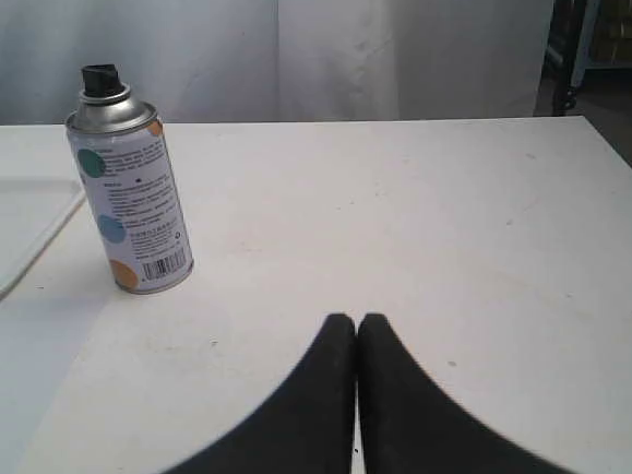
Give the true size of the can along its longest axis. [cm] No need to be exact. Answer in a sentence. The true length of the can, not its pixel size, is 17 cm.
How far does the can lie from the point of view of this shot, in cm? No need to be exact. Answer in a sentence. Measured from the camera, the can is 34 cm away.
